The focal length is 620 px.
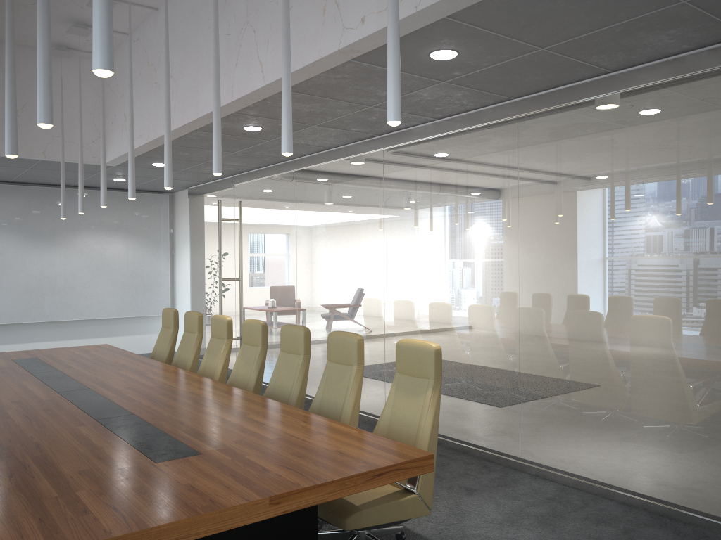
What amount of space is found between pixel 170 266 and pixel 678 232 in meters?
10.5

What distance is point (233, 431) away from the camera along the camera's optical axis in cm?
400

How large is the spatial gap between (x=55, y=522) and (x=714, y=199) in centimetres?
453

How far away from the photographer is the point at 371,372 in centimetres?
769

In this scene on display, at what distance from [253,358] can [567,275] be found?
3.12 m

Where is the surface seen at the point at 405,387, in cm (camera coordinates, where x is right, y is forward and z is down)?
(33, 457, 86)

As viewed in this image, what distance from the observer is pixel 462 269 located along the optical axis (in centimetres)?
645

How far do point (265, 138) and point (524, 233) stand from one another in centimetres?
341

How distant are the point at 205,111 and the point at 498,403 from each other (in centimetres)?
412

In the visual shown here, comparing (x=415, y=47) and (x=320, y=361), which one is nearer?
(x=415, y=47)

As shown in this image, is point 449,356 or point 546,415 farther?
point 449,356

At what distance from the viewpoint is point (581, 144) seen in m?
5.34

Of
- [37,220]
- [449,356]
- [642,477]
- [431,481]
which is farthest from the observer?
[37,220]

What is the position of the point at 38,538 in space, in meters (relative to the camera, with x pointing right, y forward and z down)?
(-1.26, 2.44, 1.05)

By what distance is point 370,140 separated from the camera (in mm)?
7604

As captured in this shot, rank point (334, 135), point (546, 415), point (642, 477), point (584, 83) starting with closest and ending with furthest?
point (642, 477)
point (584, 83)
point (546, 415)
point (334, 135)

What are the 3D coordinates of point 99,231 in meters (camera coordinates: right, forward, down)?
(-5.01, 11.98, -0.74)

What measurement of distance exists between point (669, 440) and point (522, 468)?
1482 mm

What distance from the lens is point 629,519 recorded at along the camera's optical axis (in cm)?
476

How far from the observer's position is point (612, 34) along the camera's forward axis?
166 inches

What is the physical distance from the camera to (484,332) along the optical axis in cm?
624

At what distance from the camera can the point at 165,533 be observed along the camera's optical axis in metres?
2.57

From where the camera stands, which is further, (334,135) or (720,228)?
(334,135)
